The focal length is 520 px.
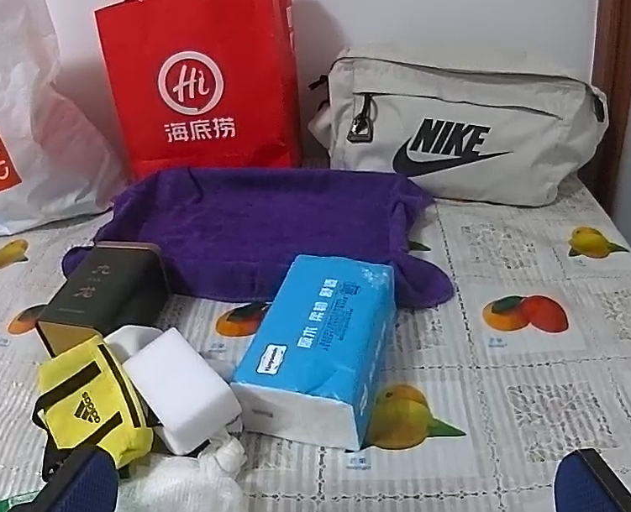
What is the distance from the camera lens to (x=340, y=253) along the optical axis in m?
0.55

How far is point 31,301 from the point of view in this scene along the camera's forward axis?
52.4 centimetres

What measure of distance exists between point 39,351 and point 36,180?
9.80 inches

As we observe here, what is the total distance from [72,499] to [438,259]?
1.581 feet

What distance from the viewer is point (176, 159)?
672 mm

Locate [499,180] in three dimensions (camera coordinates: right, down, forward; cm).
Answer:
(22.4, -9.5, 60.2)

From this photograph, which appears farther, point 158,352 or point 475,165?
point 475,165

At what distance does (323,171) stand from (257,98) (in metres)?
0.12

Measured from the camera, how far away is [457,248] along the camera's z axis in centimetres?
54.7

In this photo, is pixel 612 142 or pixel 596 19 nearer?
pixel 596 19

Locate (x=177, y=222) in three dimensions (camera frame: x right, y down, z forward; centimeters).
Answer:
(-16.9, -4.2, 62.2)

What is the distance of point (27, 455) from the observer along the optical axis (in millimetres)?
351

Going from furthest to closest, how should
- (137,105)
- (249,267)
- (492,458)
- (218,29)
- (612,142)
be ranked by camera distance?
(612,142)
(137,105)
(218,29)
(249,267)
(492,458)

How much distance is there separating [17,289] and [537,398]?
0.56 metres

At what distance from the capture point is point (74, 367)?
35.3 cm

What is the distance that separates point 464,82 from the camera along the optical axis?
1.947ft

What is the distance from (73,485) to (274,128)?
587 mm

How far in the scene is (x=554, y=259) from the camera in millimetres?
519

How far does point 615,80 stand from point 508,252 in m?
0.40

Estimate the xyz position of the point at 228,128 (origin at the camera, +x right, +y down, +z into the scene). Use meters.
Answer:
(-0.111, -0.164, 0.640)

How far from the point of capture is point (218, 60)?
0.59 m

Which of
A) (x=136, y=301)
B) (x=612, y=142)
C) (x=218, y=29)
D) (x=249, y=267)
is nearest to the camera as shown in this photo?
(x=136, y=301)

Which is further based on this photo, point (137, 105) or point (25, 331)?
point (137, 105)
